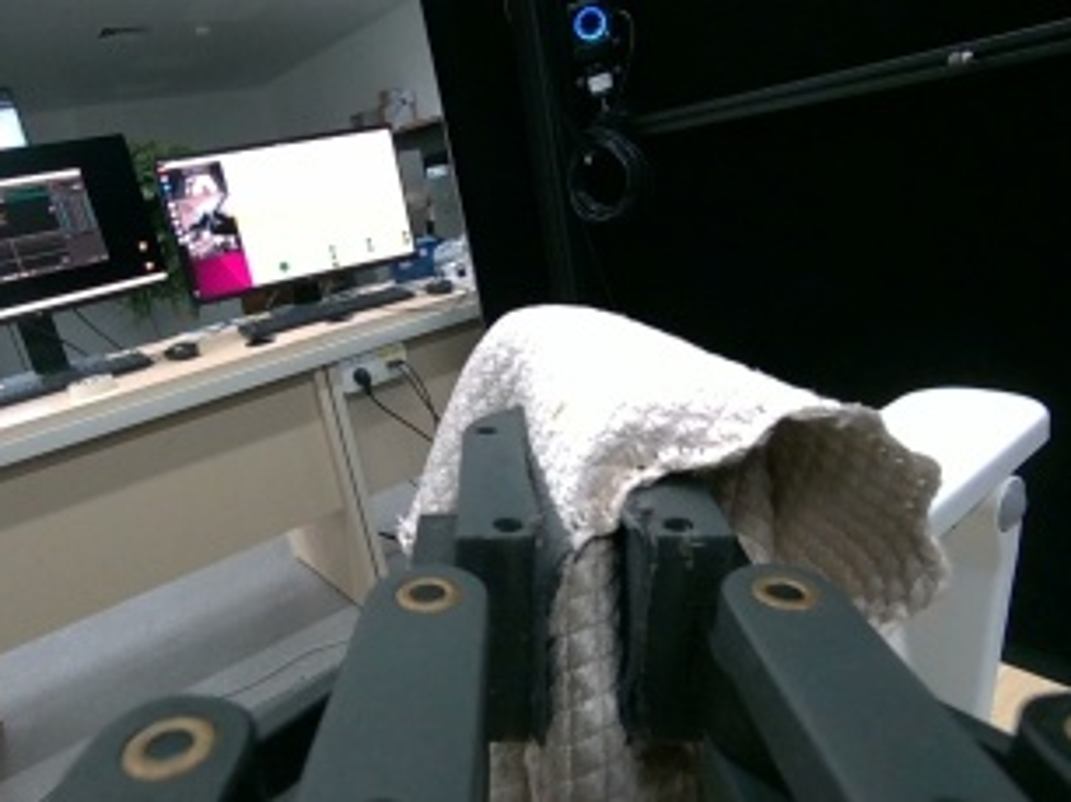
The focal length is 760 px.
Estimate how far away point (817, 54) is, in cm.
113.1
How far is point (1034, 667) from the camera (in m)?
1.229
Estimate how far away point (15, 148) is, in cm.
164.8
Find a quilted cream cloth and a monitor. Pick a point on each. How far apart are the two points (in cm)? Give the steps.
Quilted cream cloth: pixel (645, 411), depth ≈ 9.4 cm
Monitor: pixel (285, 211), depth ≈ 196.0 cm
Gap in the image plane ≈ 79.2 cm
Depth gap = 196.0 - 9.4 = 186.6 cm
Straight-line distance = sqrt(gap in the image plane^2 + depth gap^2) = sqrt(79.2^2 + 186.6^2) = 202.7 cm
